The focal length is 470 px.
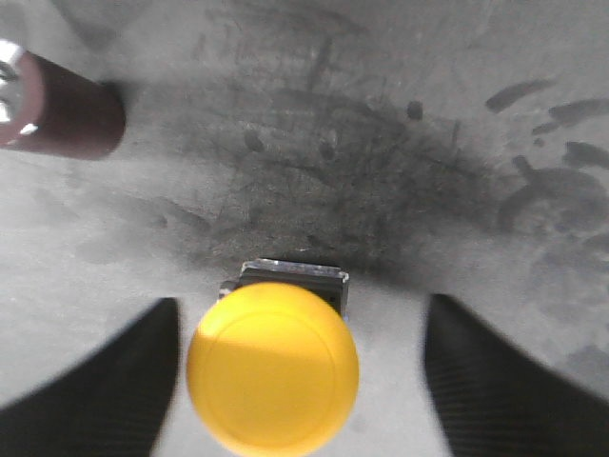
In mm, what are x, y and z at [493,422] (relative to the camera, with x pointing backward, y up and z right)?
(-69, -30, 28)

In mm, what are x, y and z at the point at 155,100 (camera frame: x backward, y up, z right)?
(-179, 43, -56)

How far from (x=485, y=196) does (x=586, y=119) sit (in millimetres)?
45

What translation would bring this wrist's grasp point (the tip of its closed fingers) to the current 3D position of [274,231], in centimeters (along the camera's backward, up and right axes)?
(-5.8, 2.3, -1.1)

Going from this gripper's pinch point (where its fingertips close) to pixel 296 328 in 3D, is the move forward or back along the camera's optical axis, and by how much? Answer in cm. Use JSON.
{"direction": "back", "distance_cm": 1.9}

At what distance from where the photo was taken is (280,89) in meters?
0.177

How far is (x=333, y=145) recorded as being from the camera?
17.7 centimetres

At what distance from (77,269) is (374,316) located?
115mm

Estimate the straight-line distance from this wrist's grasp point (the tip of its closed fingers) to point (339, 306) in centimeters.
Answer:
2.8

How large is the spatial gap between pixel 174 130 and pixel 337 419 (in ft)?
0.398

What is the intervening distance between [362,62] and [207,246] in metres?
0.090

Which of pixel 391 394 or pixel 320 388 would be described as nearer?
pixel 320 388

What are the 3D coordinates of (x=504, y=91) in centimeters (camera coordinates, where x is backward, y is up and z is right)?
(-17.4, 4.4, 7.3)

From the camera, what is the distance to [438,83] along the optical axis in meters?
0.175

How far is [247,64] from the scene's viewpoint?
178 millimetres

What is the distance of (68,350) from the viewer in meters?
0.183

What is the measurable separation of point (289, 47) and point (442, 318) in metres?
0.118

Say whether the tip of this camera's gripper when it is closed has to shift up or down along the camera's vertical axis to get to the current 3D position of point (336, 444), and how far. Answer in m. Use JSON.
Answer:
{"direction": "down", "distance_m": 0.057}

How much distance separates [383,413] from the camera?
7.02 inches

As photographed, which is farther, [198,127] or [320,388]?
[198,127]

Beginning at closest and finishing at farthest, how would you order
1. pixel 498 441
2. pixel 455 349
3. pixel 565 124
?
1. pixel 498 441
2. pixel 455 349
3. pixel 565 124

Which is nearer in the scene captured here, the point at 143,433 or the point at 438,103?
the point at 143,433

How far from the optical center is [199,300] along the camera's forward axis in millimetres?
180

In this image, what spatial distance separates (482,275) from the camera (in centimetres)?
17.6

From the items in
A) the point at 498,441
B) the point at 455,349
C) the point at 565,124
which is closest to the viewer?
the point at 498,441

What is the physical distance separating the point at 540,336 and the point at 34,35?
0.722ft

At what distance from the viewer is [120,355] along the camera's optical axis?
0.287 ft
